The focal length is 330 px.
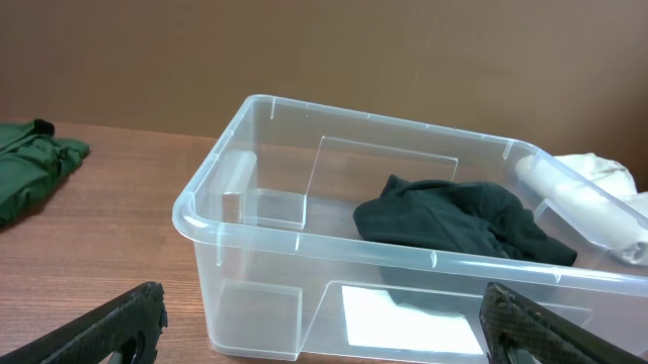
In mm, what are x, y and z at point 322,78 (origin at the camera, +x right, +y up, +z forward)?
(-6, 179, 563)

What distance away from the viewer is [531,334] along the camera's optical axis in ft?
0.241

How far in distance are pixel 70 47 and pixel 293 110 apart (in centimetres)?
37.4

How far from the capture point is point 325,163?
442 mm

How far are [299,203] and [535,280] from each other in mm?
292

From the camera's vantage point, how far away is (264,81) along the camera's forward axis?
55.4 centimetres

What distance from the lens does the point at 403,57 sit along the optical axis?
56.1 centimetres

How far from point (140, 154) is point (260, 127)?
220 mm

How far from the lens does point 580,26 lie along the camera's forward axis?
573 mm

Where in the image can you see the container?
(208, 216)

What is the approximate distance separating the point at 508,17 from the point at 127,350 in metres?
0.669

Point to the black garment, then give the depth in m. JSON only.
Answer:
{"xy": [456, 216], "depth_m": 0.366}

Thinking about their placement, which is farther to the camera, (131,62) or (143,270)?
(131,62)

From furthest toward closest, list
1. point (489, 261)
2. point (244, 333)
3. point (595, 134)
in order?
point (595, 134)
point (244, 333)
point (489, 261)

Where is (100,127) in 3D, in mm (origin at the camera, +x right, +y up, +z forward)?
(-381, 93, 550)

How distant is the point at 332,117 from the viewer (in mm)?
413

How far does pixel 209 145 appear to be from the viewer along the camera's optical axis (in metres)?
0.565

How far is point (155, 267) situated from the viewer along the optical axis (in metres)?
0.312

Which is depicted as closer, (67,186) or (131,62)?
(67,186)
